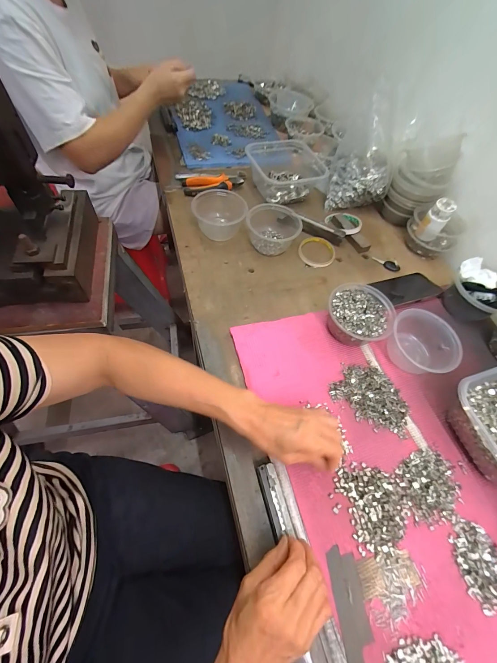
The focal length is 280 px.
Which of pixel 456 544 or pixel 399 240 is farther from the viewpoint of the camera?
pixel 399 240

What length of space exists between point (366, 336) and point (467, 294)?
0.263 m

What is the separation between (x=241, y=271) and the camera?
580mm

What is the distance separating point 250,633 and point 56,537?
213 mm

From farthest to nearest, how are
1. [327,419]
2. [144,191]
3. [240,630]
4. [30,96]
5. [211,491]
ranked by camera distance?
[144,191] > [30,96] > [211,491] > [327,419] > [240,630]

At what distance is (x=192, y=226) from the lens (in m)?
0.637

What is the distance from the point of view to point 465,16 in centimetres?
88.9

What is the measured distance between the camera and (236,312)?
0.525 m

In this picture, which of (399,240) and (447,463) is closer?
(447,463)

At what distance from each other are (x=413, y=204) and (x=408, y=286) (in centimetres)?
19.6

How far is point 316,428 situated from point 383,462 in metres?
0.157

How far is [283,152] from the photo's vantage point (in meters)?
0.762

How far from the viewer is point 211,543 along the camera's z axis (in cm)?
45.8

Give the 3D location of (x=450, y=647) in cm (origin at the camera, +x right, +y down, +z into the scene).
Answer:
(22.5, 35.2, 31.2)

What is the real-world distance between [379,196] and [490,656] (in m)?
0.788

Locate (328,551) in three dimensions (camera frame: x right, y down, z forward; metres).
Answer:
(0.100, 0.274, 0.349)

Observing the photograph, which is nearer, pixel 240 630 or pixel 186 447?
pixel 240 630

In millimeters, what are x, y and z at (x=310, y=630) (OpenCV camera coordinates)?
(58, 281, 263)

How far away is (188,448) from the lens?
1053mm

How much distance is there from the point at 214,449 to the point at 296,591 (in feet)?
2.727

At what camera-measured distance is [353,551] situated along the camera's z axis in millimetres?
350

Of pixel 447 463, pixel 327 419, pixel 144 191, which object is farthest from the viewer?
pixel 144 191

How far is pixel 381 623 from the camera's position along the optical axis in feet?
1.043
